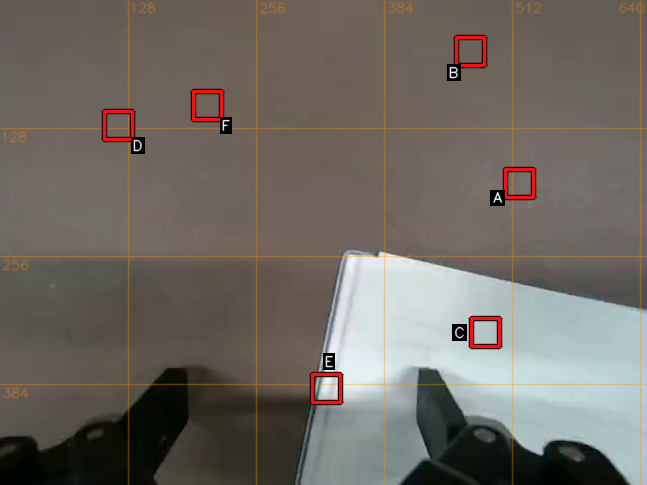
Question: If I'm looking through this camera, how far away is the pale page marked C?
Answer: 13.9 cm

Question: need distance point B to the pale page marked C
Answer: 10.7 cm

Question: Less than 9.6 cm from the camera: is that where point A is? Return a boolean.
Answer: false

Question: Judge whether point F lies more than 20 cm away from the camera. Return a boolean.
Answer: false

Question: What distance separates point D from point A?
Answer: 15.6 cm

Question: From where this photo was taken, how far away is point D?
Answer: 15.2 cm

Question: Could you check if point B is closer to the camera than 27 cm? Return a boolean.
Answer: true

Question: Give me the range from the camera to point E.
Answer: 14.5 cm

